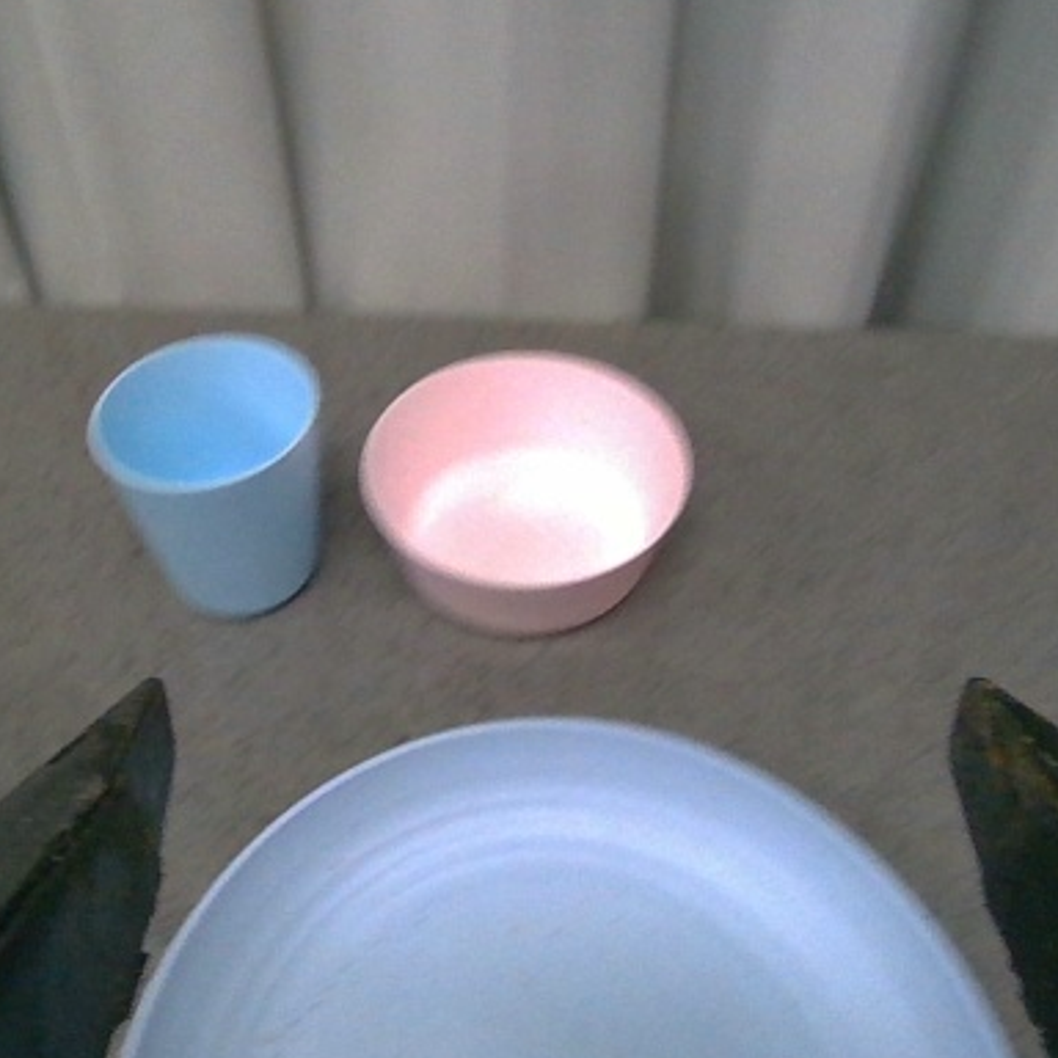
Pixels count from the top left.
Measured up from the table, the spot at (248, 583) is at 2.7 cm.
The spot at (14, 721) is 0.0 cm above the table.
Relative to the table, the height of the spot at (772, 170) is 8.1 cm.
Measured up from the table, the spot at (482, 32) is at 15.3 cm.
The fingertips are 24.1 cm off the table.
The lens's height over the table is 32.6 cm.
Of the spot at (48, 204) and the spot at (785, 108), the spot at (48, 204) is lower.
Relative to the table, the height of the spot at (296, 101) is 11.3 cm.
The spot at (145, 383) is 8.0 cm above the table.
